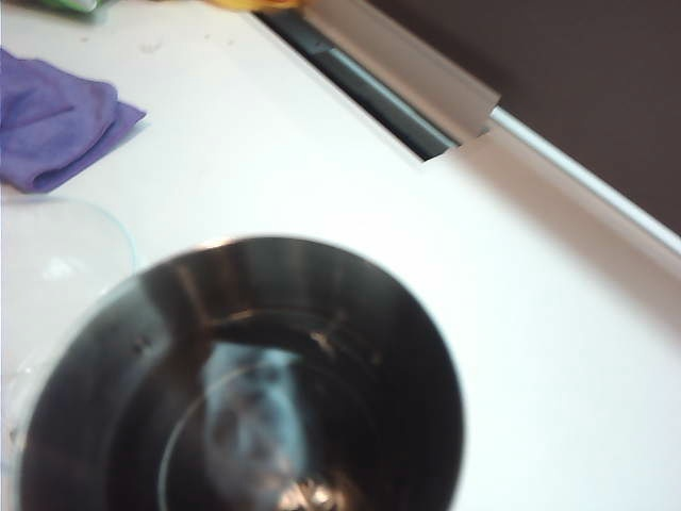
Q1. Give me the direct distance from the point at (261, 133) to the point at (258, 130). [meters]
A1. about 0.007m

Q2. Camera distance of the point at (5, 43) in meters?
A2. about 0.537m

Q3. Check which of the point at (261, 133) and the point at (467, 268) is farther from the camera.
A3. the point at (261, 133)

